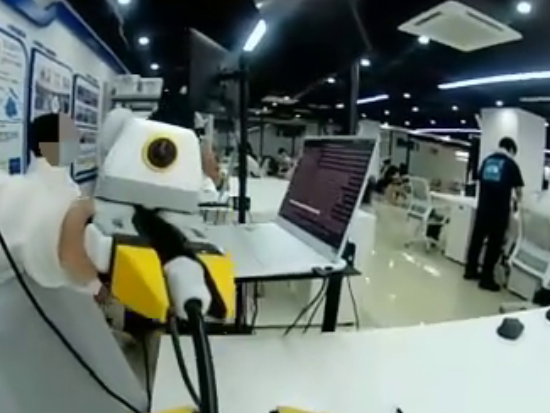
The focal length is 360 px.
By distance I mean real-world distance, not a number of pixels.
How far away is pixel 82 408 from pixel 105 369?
7.7 centimetres

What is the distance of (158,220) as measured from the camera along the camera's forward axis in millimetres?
242

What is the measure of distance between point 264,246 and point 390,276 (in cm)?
293.1

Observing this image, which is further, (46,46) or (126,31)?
(126,31)

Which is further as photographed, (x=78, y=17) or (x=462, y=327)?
(x=78, y=17)

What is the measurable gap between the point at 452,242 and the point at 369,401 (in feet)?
13.557

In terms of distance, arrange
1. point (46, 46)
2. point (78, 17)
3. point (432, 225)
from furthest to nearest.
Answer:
1. point (432, 225)
2. point (78, 17)
3. point (46, 46)

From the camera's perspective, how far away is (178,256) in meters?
0.210

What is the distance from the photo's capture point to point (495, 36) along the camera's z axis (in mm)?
2711

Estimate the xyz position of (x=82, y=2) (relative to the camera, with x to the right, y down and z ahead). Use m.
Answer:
(-1.844, -2.143, 2.786)

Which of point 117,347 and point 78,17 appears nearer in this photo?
point 117,347

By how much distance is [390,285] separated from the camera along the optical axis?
10.282ft

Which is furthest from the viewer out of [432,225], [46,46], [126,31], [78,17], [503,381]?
[432,225]

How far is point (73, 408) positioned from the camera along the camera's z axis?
0.280 meters

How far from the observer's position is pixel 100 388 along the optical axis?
1.113 feet

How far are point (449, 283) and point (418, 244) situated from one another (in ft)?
4.326

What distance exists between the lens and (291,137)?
16.273 ft

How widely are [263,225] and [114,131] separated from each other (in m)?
0.677

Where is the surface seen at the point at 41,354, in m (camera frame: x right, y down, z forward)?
(-0.229, 0.141, 0.273)

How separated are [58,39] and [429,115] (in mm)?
5472

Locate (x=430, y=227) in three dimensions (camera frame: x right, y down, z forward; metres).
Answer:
(2.097, 0.234, 4.475)

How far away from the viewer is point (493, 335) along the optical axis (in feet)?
2.260

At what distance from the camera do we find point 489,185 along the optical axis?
10.443 ft
